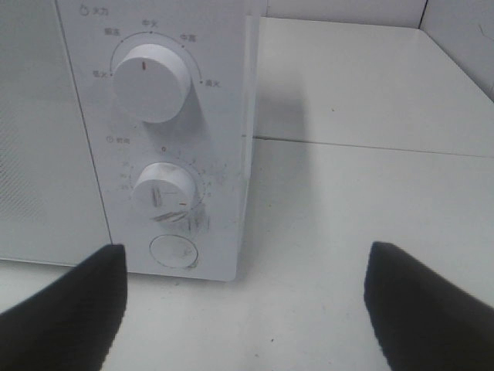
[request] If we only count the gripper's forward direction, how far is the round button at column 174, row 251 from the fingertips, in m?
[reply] 0.145 m along the approach axis.
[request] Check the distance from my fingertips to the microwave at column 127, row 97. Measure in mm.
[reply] Distance is 120 mm.
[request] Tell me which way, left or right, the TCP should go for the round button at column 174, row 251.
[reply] Looks like left.
